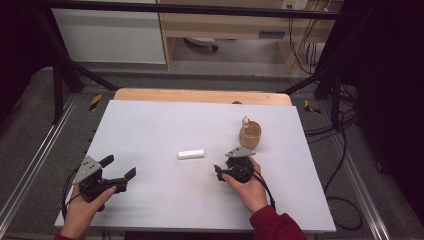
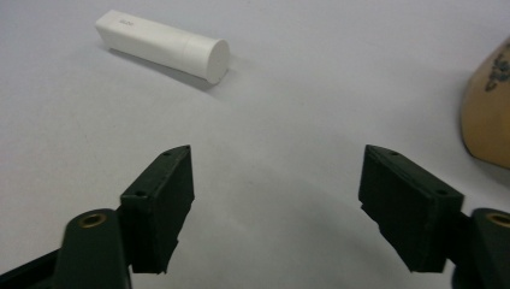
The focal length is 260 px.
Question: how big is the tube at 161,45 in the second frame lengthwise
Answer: 91 mm.

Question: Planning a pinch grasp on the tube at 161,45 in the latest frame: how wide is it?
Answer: 24 mm.

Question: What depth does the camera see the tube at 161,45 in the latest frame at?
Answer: 155 mm.

